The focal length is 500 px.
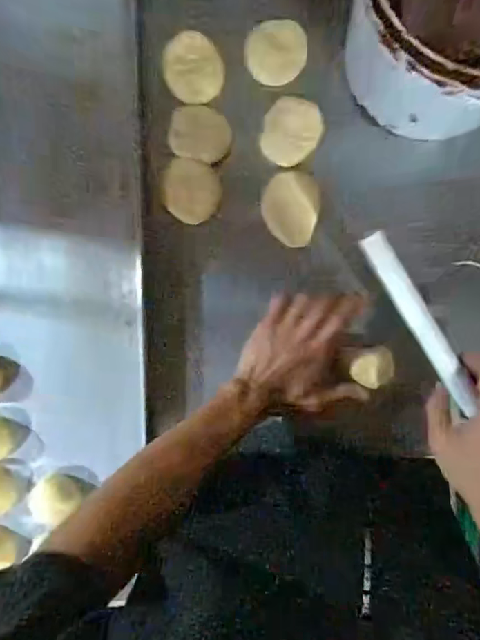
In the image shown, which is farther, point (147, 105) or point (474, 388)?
point (147, 105)

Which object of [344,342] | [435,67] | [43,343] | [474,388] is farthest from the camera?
[43,343]

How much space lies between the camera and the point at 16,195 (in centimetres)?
59.3

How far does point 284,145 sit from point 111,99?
0.201m

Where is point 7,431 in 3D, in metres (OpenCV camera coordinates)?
(-0.275, 0.131, 0.576)

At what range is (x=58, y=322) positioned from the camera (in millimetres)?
586

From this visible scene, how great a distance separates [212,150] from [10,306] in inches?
11.69

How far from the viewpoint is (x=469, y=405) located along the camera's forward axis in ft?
1.514

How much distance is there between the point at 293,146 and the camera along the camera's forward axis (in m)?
0.566

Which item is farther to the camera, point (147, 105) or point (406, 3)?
point (147, 105)

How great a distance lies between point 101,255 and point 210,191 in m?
0.147

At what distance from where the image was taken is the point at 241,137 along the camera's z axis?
0.576 metres

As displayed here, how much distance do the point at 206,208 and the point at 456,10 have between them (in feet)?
0.955

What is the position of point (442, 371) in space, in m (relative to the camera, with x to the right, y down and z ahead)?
(0.190, 0.049, 0.474)

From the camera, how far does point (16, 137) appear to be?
589 mm

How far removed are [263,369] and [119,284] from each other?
0.197 meters

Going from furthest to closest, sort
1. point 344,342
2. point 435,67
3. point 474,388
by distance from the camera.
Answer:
point 344,342
point 474,388
point 435,67

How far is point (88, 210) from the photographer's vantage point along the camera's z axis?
58.0cm

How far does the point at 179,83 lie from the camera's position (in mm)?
577

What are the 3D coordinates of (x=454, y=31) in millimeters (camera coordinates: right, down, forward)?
(175, -236, 424)

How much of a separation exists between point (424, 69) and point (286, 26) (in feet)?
0.645

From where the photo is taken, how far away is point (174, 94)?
0.580 m

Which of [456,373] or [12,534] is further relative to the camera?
[12,534]
